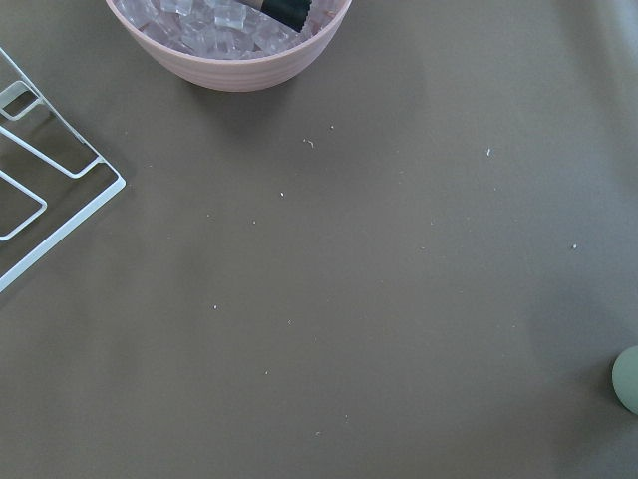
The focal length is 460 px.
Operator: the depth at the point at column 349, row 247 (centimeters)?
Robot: About 39.6 centimeters.
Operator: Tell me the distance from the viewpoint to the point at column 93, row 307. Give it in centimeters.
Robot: About 36.5 centimeters.
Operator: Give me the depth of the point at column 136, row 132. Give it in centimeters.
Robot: About 40.6 centimeters.
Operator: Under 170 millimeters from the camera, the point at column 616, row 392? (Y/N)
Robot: N.
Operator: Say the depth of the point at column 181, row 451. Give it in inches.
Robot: About 13.5 inches.
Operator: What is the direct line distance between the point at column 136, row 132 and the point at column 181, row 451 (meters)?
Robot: About 0.266 meters.
